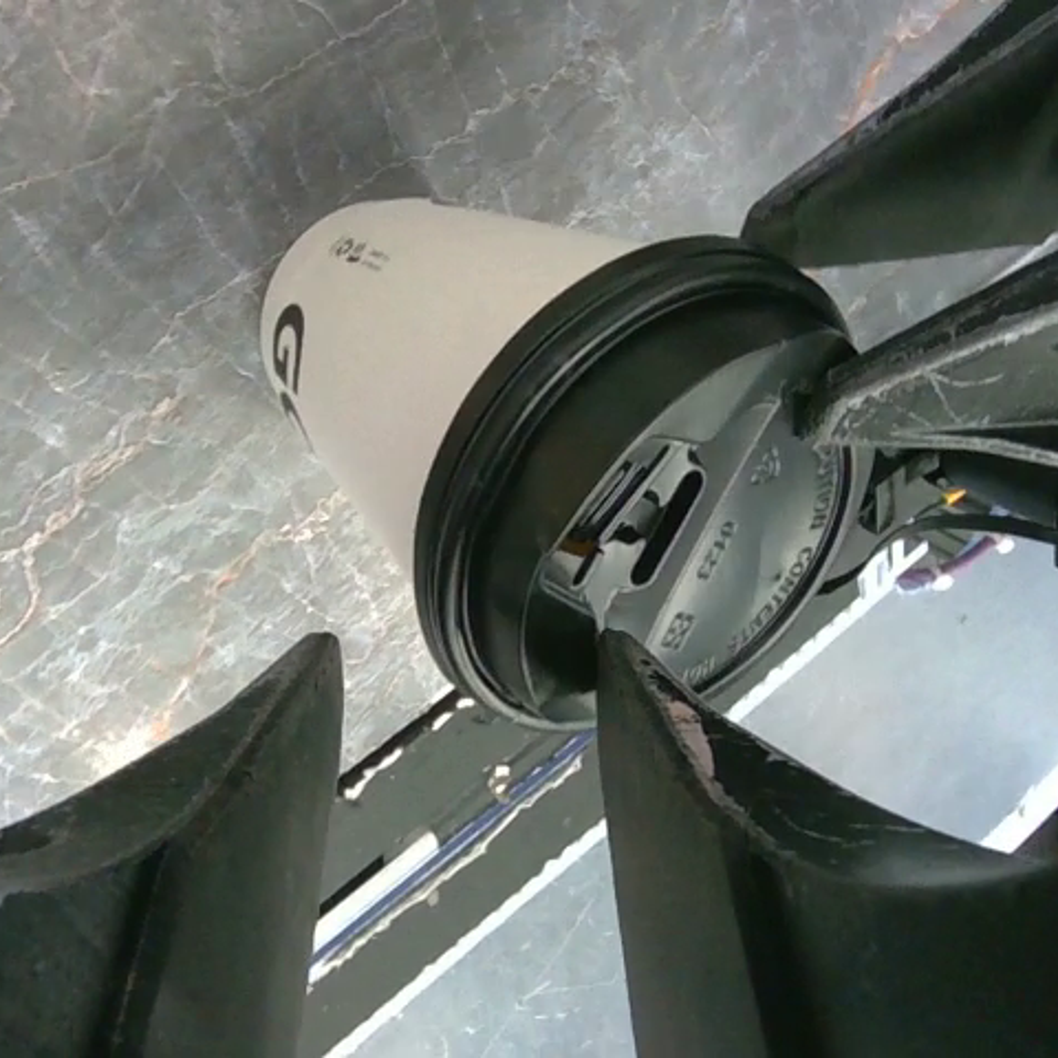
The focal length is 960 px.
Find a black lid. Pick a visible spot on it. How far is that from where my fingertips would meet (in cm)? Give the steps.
Where the fingertips would meet: at (463, 651), depth ≈ 14.9 cm
Black lid: at (633, 501), depth ≈ 13.7 cm
Ahead = object depth − fingertip depth = 13.7 − 14.9 = -1.2 cm
Right of the fingertips ≈ 2.4 cm
Down from the fingertips ≈ -2.3 cm
Distance = √(ahead² + right² + down²) = √((-1.2)² + 2.4² + (-2.3)²) = 3.5 cm
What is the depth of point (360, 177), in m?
0.22
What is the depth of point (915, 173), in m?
0.16
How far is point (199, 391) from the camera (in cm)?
22.3
